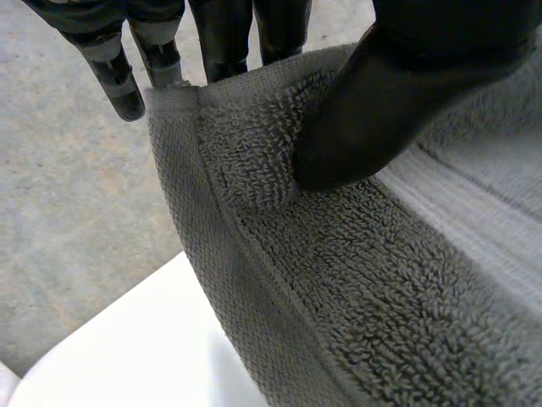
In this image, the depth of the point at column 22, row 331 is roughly 468 mm.
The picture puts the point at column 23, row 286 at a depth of 462 mm.
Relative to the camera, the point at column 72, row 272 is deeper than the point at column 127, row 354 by 169 mm.
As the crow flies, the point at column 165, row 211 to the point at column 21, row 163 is 200 mm.
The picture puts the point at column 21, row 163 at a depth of 444 mm.
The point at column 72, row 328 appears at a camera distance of 493 mm.
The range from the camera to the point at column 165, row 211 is 528 mm.
